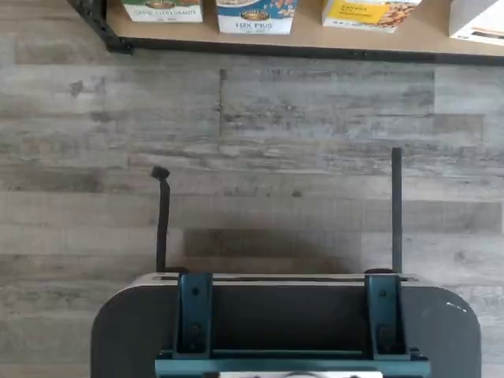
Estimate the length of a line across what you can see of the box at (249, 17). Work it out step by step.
Physical span ≈ 12.3 cm
Edge pixels: (218, 17), (293, 17)
Span in pixels = 293 - 218 = 75 px
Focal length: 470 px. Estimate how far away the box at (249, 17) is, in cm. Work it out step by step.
Depth = focal length * physical span / span in pixels = 470 * 12.3 / 75 = 77.1 cm
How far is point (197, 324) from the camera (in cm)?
59.1
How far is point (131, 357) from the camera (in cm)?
62.0
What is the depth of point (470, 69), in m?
0.953
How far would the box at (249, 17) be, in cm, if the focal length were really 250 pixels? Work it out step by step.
Depth = focal length * physical span / span in pixels = 250 * 12.3 / 75 = 41.0 cm
